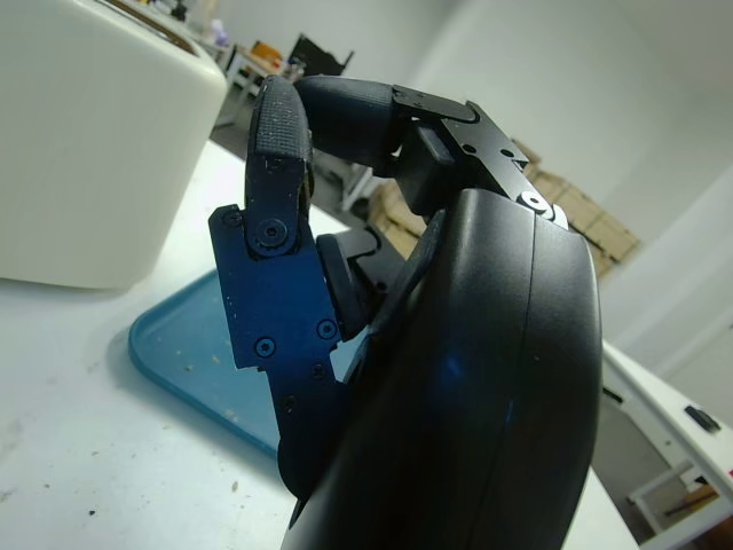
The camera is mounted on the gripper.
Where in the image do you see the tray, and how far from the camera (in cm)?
(189, 345), 22.1cm
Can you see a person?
no
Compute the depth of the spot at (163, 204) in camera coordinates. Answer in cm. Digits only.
22.3
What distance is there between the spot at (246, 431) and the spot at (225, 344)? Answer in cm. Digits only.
6.2
